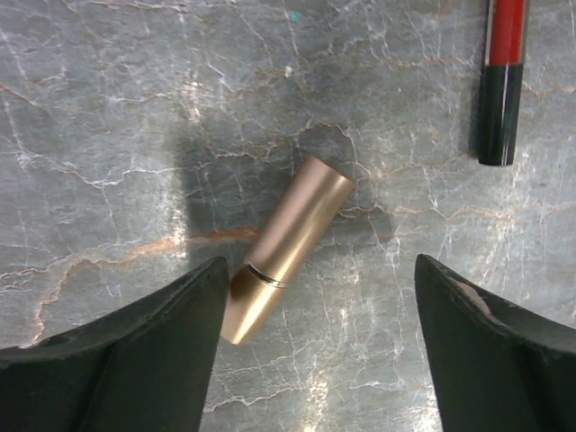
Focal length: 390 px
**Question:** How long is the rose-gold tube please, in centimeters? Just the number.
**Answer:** 7.9

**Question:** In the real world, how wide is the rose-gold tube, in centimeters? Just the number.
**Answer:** 2.0

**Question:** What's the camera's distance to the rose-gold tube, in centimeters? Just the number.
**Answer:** 14.1

